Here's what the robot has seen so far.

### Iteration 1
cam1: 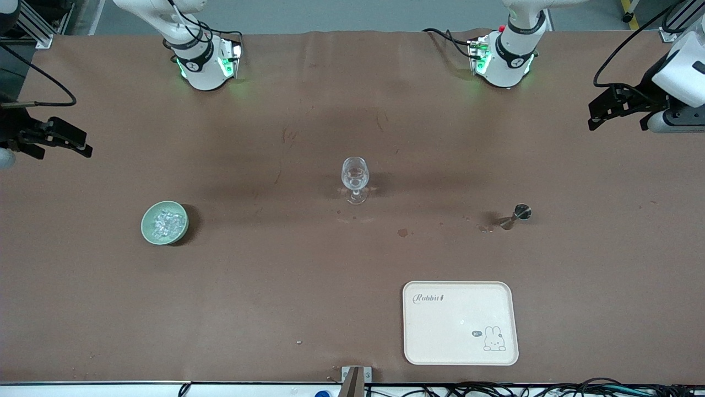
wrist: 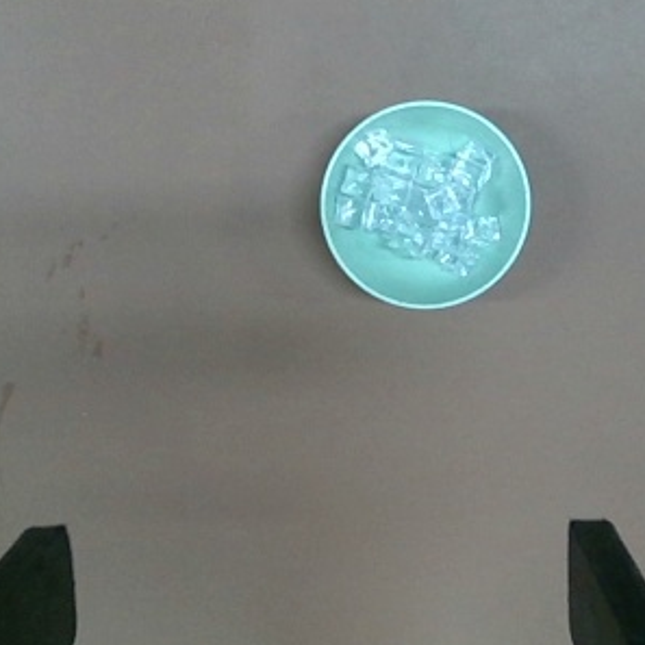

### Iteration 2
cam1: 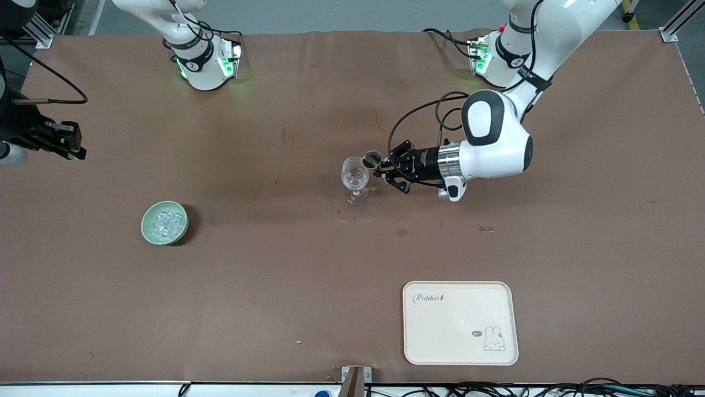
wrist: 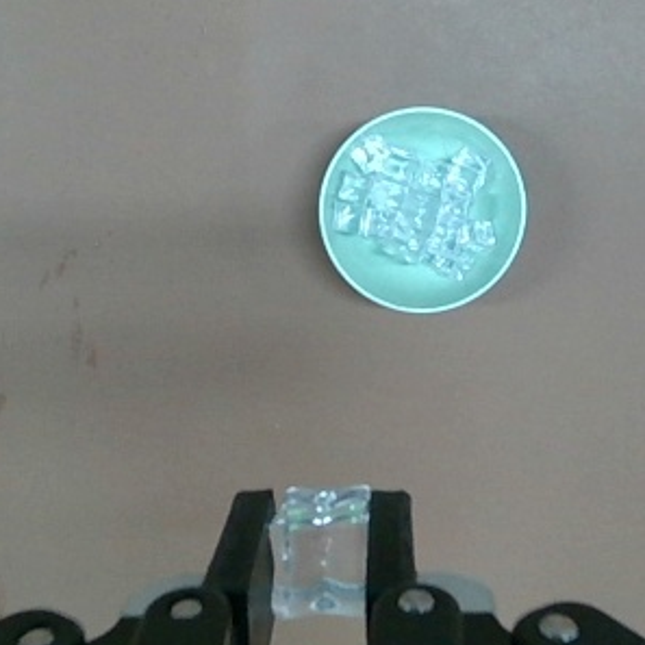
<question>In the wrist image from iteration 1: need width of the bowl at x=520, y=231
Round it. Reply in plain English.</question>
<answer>Roughly 14 centimetres.</answer>
